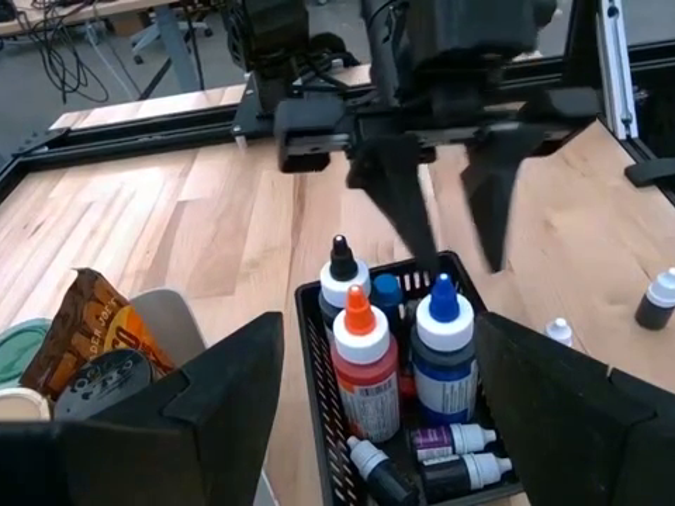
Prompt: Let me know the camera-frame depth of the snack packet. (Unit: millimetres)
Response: 245 millimeters

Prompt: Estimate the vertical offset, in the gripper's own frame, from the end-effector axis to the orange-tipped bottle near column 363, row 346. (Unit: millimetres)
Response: 57 millimeters down

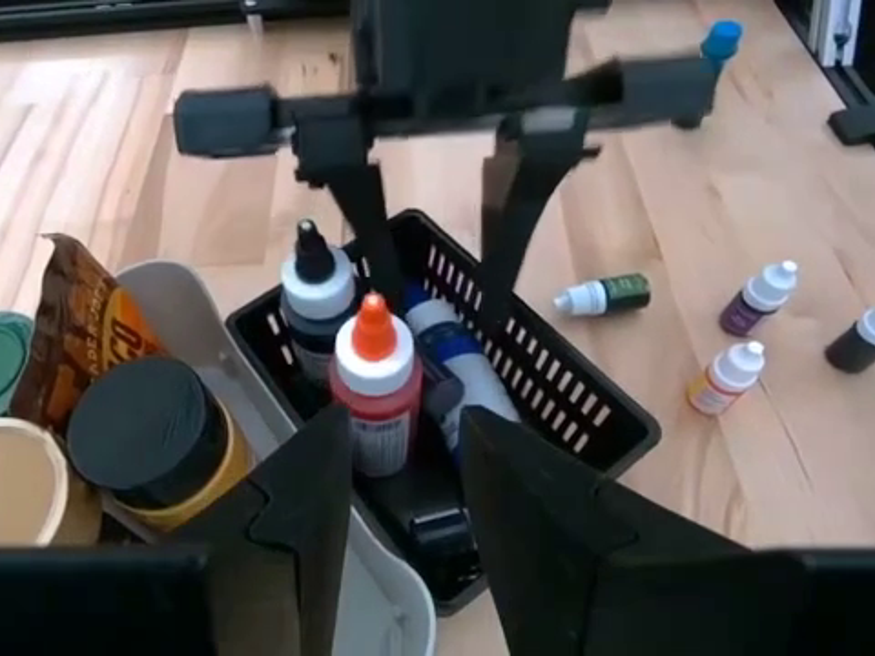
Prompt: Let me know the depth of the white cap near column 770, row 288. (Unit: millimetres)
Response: 271 millimeters

